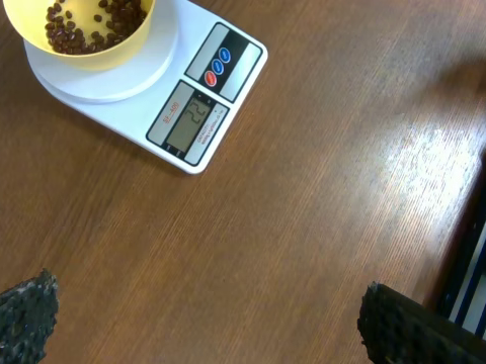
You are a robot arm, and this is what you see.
Getting the fingertips onto the bowl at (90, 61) requires moving 9.8 centimetres left, 4.5 centimetres up and 20.5 centimetres forward.
Straight-line range from the fingertips to the scale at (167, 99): 24.7 centimetres.
